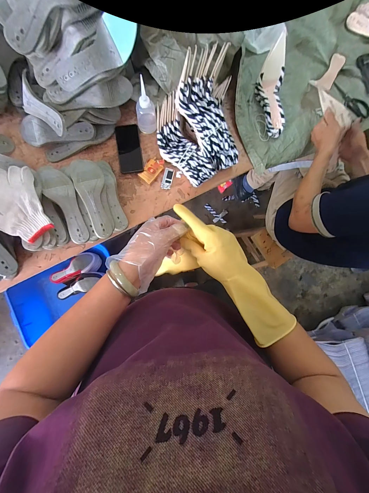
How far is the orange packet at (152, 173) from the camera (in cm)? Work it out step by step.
Edge pixels: (163, 159), (144, 182)
Physical span ≈ 9.7 cm
Span in pixels = √((163 - 144)² + (182 - 159)²) = 30 px
Focal length ≈ 200 px
Distance from the camera = focal length × physical span / span in pixels = 200 × 9.7 / 30 = 64.7 cm
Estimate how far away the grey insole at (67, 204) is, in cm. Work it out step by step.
Edge pixels: (44, 166), (88, 240)
Physical span ≈ 25.4 cm
Span in pixels = √((88 - 44)² + (240 - 166)²) = 86 px
Distance from the camera = focal length × physical span / span in pixels = 200 × 25.4 / 86 = 59.1 cm
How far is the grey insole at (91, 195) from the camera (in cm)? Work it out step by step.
Edge pixels: (75, 160), (110, 236)
Physical span ≈ 24.6 cm
Span in pixels = √((110 - 75)² + (236 - 160)²) = 84 px
Distance from the camera = focal length × physical span / span in pixels = 200 × 24.6 / 84 = 58.6 cm
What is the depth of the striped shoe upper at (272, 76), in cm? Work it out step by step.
Edge pixels: (280, 34), (278, 136)
Physical span ≈ 33.1 cm
Span in pixels = √((280 - 278)² + (136 - 34)²) = 102 px
Distance from the camera = focal length × physical span / span in pixels = 200 × 33.1 / 102 = 64.9 cm
